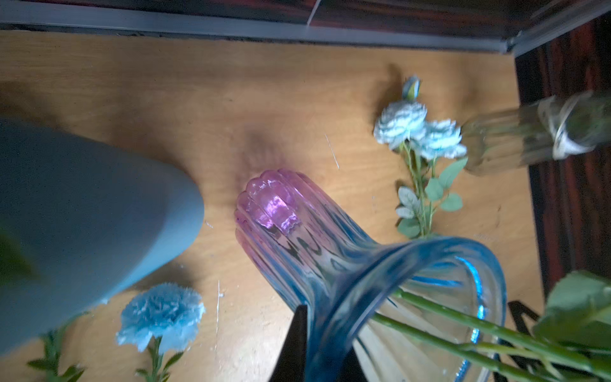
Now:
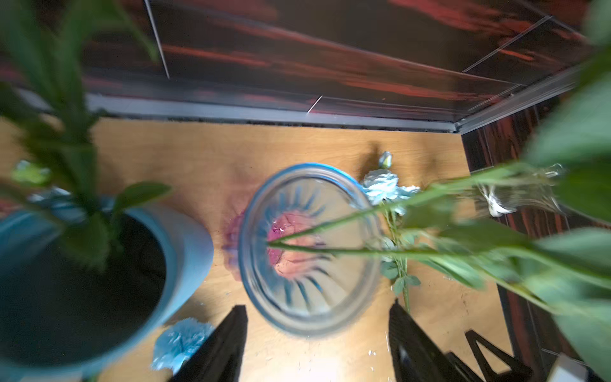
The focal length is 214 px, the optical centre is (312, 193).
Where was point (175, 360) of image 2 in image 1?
[138, 335]
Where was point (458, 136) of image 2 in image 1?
[510, 58]
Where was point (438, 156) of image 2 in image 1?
[480, 85]
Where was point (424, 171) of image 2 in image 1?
[461, 105]
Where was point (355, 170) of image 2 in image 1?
[370, 104]
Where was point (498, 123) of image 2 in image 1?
[572, 34]
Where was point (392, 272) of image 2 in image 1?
[413, 230]
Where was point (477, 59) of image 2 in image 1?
out of view
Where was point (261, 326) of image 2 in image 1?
[255, 290]
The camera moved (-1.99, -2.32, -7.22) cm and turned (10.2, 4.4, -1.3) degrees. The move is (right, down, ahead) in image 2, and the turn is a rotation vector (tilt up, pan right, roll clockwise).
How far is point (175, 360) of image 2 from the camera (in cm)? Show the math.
Same point in image 1: (138, 335)
Lens distortion: small, but non-square pixels can throw off triangulation
Estimated depth ~ 21.9 cm
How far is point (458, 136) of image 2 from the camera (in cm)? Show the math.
Same point in image 1: (510, 58)
Lens distortion: small, but non-square pixels can throw off triangulation
Estimated depth ~ 61.9 cm
